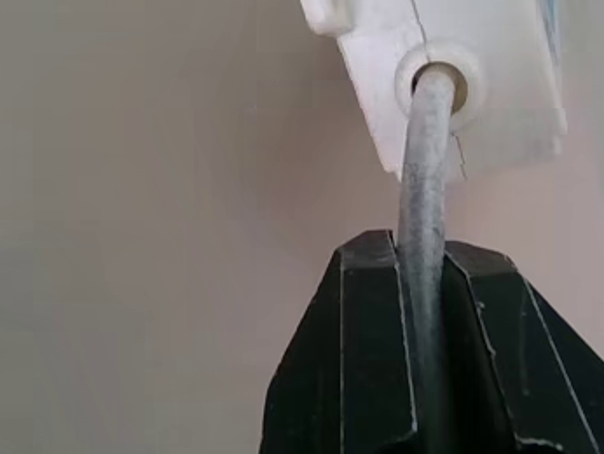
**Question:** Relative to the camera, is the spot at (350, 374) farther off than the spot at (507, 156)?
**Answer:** nope

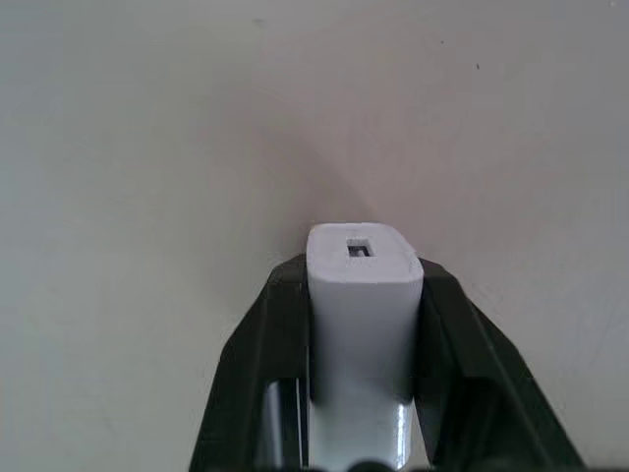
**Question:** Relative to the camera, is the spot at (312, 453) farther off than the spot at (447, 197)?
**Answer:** nope

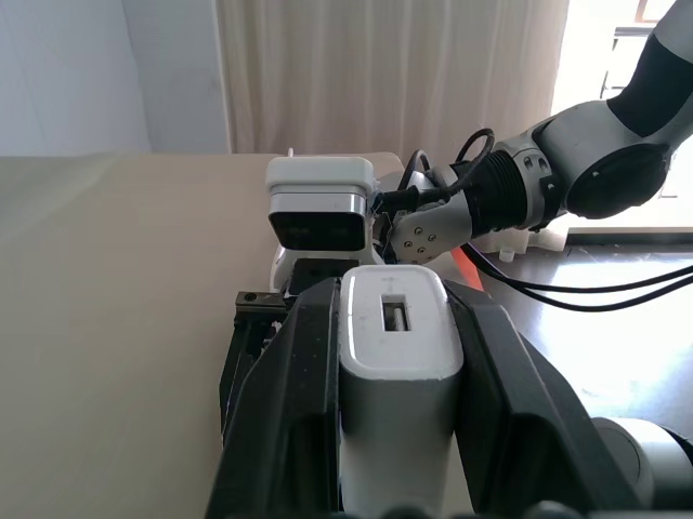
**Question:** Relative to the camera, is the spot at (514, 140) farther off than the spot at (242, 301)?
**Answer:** yep

